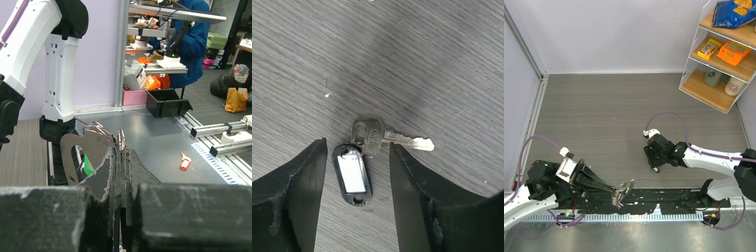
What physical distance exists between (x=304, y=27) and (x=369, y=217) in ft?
0.442

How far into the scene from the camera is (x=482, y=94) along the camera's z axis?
155 millimetres

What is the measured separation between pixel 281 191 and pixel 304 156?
0.040 m

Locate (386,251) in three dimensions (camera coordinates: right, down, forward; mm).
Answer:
(7, 95, 201)

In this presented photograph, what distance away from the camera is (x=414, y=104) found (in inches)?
6.25

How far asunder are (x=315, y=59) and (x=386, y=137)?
6.5 centimetres

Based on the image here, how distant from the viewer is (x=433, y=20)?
0.141 metres

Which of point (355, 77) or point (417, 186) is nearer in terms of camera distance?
point (417, 186)

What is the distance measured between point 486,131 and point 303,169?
0.115 m

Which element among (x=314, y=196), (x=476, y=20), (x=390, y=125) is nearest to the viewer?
(x=314, y=196)

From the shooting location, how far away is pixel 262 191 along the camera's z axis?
0.075 metres

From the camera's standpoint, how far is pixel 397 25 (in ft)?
0.469

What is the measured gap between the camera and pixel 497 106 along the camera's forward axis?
6.17 inches

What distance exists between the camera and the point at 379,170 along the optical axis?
0.176 metres

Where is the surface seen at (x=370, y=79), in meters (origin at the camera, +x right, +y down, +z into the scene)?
(-0.005, -0.027, 0.154)

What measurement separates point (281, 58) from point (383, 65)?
0.199 ft

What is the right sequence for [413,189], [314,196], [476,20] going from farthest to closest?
[476,20] → [314,196] → [413,189]

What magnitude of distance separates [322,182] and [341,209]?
2.38 inches

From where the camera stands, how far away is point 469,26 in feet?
0.464

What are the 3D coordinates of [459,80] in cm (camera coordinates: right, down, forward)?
(4.7, -2.6, 15.2)

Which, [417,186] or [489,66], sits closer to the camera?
[417,186]

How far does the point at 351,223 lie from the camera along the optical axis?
19.3 cm

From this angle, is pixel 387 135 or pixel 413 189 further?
pixel 387 135
